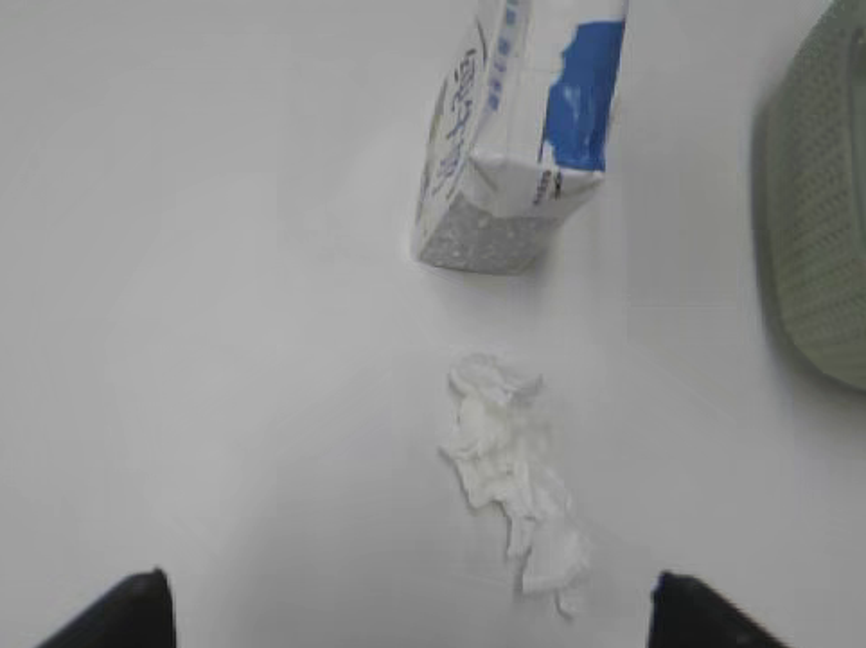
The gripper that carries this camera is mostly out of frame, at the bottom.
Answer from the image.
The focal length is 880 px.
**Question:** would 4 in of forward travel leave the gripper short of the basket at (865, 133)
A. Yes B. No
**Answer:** A.

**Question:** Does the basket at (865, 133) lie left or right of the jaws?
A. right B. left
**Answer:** A.

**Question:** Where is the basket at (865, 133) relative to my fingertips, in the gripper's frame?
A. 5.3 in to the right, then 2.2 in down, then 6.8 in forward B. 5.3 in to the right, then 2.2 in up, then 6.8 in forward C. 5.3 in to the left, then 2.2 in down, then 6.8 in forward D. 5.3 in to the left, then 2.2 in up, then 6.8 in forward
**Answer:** B.

